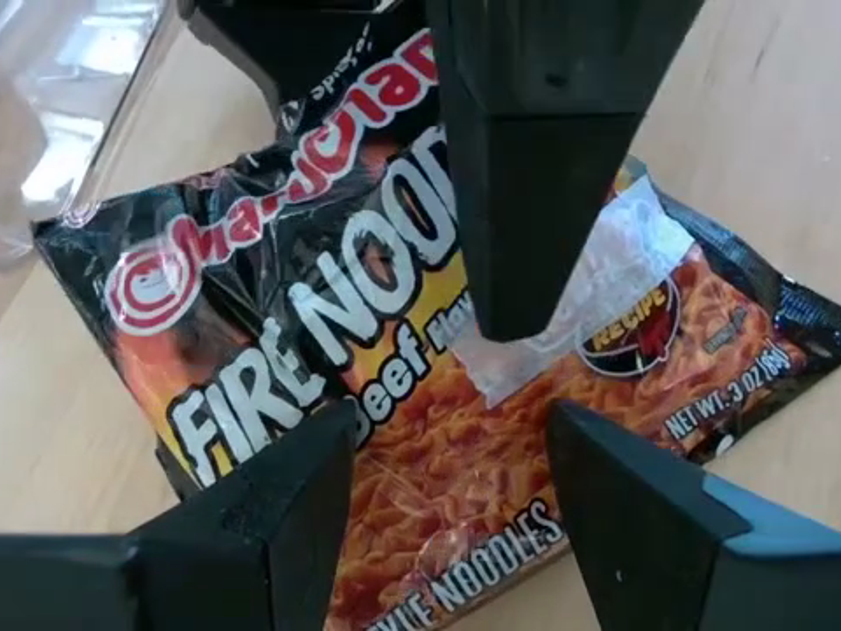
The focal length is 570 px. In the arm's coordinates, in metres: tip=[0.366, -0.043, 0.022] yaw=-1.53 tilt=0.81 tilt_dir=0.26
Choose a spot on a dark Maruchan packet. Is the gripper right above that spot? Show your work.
Dark Maruchan packet: at (260, 277)
Where the gripper would land: (448, 420)
Gap right in the picture ≈ -0.034 m
Gap up in the picture ≈ 0.026 m
Picture right, in the arm's axes = (cos(yaw), sin(yaw)) = (cos(-1.53), sin(-1.53)) = (0.041, -0.999)
Picture up, in the arm's axes = (-sin(yaw), cos(yaw)) = (0.999, 0.041)
Move = gap right × picture right + gap up × picture up = -0.034 × (0.041, -0.999) + 0.026 × (0.999, 0.041) = (0.025, 0.035) m
New position = tip + move = (0.366, -0.043) + (0.025, 0.035) = (0.391, -0.008) m
Length of the move = √(0.025² + 0.035²) = 0.043 m
Lined up (within 0.02 m)? 0.043 ≥ 0.02, so no
